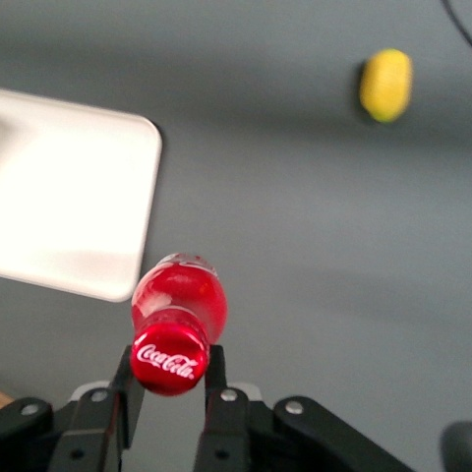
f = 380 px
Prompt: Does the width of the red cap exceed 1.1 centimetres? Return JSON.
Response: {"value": true}

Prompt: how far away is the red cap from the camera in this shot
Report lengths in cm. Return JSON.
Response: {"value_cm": 12}

